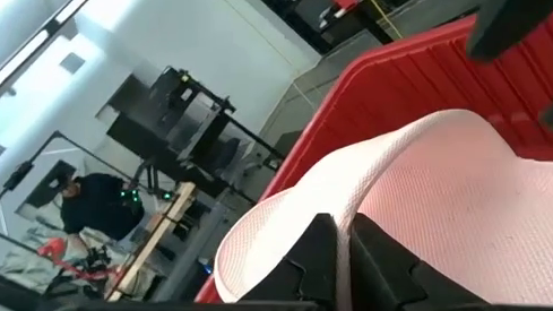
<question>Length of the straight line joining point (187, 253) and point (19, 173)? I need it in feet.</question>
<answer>5.7 ft</answer>
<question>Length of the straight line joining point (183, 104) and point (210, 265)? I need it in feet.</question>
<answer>4.6 ft</answer>
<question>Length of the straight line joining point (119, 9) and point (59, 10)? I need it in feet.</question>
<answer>1.9 ft</answer>
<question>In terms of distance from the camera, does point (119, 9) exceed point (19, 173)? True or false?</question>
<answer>true</answer>
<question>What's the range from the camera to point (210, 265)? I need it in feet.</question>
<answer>9.9 ft</answer>
